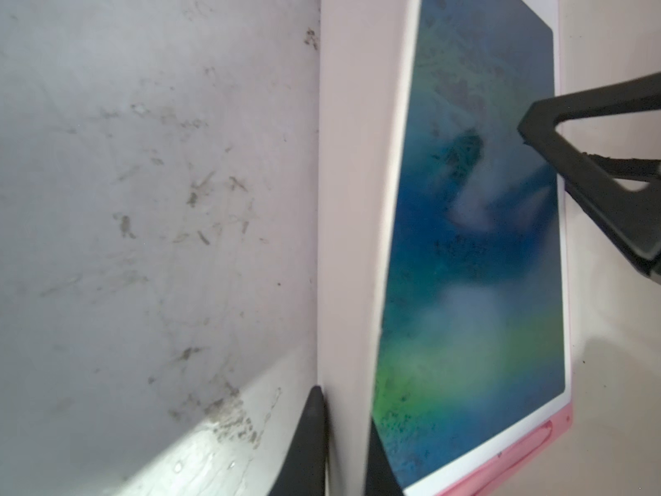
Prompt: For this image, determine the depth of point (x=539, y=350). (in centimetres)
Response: 16.8 centimetres

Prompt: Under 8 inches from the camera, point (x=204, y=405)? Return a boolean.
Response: true

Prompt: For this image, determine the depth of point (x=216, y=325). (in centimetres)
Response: 9.7 centimetres

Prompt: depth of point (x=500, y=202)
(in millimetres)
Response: 140 millimetres

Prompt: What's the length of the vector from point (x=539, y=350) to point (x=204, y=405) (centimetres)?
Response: 18.8 centimetres

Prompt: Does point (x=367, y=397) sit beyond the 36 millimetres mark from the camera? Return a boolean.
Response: true

